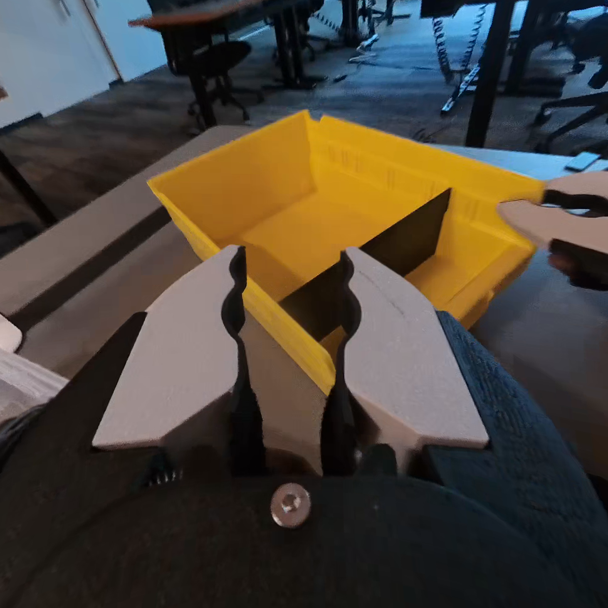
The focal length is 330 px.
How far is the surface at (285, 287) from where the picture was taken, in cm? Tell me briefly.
Roughly 35.0 centimeters.

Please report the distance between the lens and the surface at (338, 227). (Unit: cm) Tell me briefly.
40.1 centimeters or so.

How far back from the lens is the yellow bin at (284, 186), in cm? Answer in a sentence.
I'd say 42.5 centimeters.

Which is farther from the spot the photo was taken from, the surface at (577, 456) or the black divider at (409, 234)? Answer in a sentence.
The black divider at (409, 234) is farther.

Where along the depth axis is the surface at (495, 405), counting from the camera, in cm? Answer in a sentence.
It's about 7.1 centimeters away.

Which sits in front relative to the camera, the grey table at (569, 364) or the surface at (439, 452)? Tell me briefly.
The surface at (439, 452).

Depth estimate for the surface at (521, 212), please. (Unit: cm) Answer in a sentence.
It's about 24.4 centimeters away.

